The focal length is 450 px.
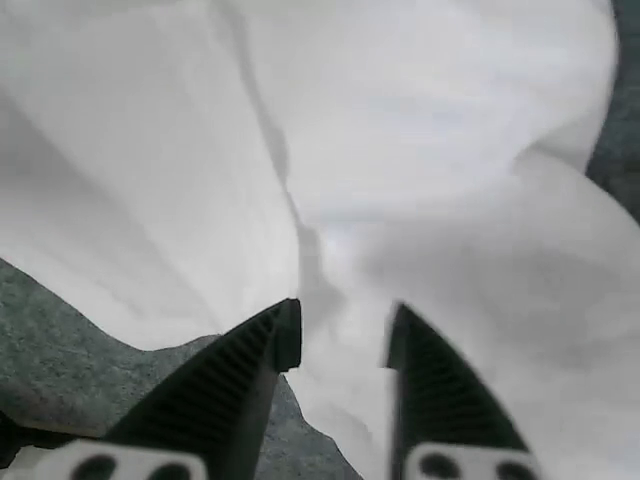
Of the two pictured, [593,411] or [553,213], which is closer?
[553,213]

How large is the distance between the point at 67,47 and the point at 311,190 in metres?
0.082

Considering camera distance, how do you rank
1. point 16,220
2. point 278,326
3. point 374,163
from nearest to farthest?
point 278,326 < point 374,163 < point 16,220

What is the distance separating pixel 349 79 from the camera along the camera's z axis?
0.419ft

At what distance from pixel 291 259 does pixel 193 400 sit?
79 millimetres

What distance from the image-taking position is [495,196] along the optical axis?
0.143 meters

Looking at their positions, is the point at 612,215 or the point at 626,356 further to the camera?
the point at 626,356

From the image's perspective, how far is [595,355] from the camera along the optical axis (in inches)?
6.89

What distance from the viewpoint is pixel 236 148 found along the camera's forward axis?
5.62 inches

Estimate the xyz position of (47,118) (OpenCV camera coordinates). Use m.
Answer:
(-0.090, -0.039, 0.143)

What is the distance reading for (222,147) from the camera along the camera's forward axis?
5.62 inches

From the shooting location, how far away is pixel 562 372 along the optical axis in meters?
0.181

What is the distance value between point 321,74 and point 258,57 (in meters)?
0.018

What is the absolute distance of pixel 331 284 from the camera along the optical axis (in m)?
0.169

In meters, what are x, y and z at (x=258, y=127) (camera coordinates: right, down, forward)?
(-0.022, -0.035, 0.138)

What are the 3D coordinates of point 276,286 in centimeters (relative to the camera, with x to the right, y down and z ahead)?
(-2.1, 1.8, 17.2)

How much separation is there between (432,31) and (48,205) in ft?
0.462

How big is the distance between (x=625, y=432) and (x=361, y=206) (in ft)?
0.525

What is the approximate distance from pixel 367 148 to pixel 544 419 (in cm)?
14.6

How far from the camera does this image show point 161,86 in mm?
134

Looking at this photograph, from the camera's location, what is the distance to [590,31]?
115 millimetres

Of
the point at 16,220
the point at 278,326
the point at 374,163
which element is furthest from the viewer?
the point at 16,220

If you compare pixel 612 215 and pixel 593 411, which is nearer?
pixel 612 215
